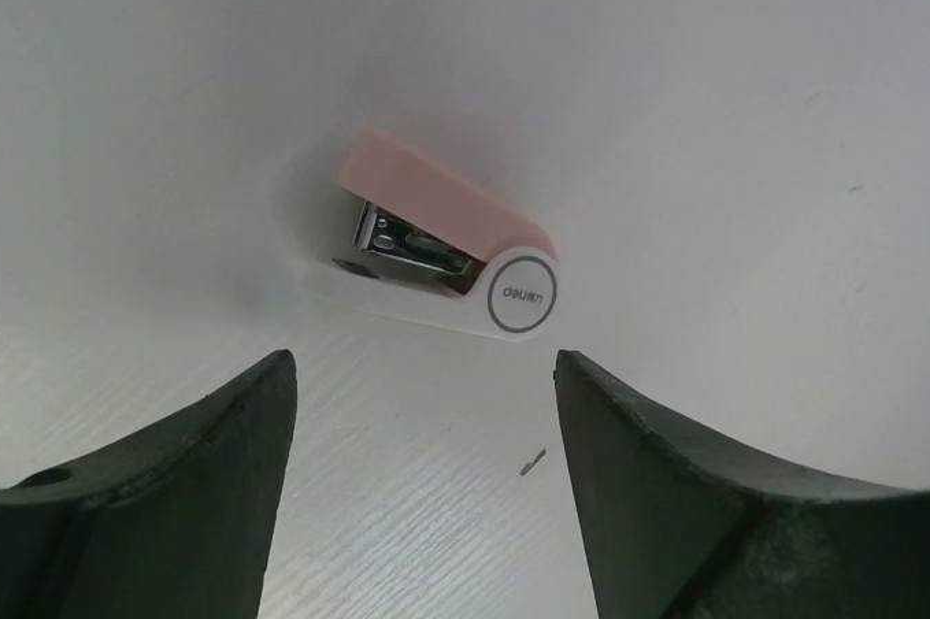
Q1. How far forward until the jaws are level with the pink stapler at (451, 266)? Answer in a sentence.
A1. Along where the gripper points, the separation between its tips and the pink stapler at (451, 266) is 0.023 m.

